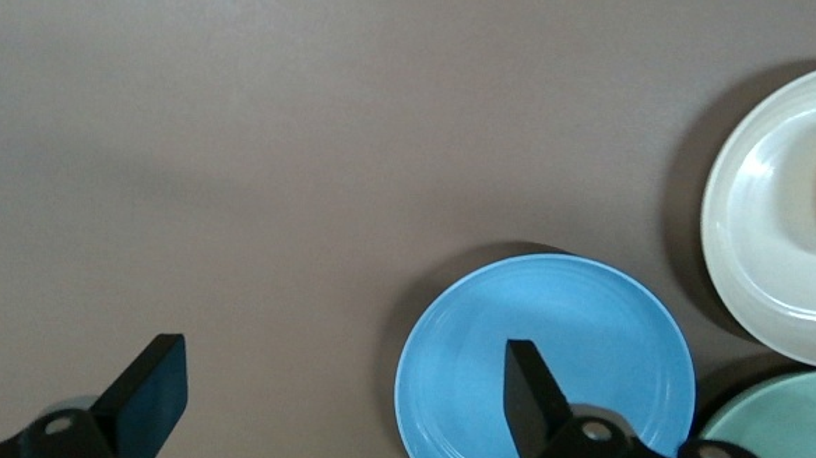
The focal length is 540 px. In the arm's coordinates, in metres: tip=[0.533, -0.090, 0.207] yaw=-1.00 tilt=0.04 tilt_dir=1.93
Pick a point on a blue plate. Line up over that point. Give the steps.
Blue plate: at (614, 346)
Going straight down, the gripper lands at: (378, 226)
Offset right in the picture ≈ 0.160 m
Offset up in the picture ≈ -0.085 m
Picture right, in the arm's axes = (cos(yaw), sin(yaw)) = (cos(-1.00), sin(-1.00)) = (0.540, -0.841)
Picture up, in the arm's axes = (-sin(yaw), cos(yaw)) = (0.841, 0.540)
Move = offset right * picture right + offset up * picture up = 0.160 * (0.540, -0.841) + (-0.085) * (0.841, 0.540) = (0.015, -0.180) m
Goal = tip + move = (0.533, -0.090) + (0.015, -0.180) = (0.548, -0.270) m
Distance to move = sqrt(0.015^2 + (-0.180)^2) = 0.181 m
Already lined up (within 0.02 m)? 0.181 >= 0.02, so no
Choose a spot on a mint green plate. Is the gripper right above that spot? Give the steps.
Mint green plate: at (774, 419)
Going straight down, the gripper lands at: (378, 226)
Offset right in the picture ≈ 0.270 m
Offset up in the picture ≈ -0.137 m
Picture right, in the arm's axes = (cos(yaw), sin(yaw)) = (cos(-1.00), sin(-1.00)) = (0.540, -0.841)
Picture up, in the arm's axes = (-sin(yaw), cos(yaw)) = (0.841, 0.540)
Move = offset right * picture right + offset up * picture up = 0.270 * (0.540, -0.841) + (-0.137) * (0.841, 0.540) = (0.031, -0.301) m
Goal = tip + move = (0.533, -0.090) + (0.031, -0.301) = (0.564, -0.391) m
Distance to move = sqrt(0.031^2 + (-0.301)^2) = 0.303 m
Lined up (within 0.02 m)? 0.303 >= 0.02, so no
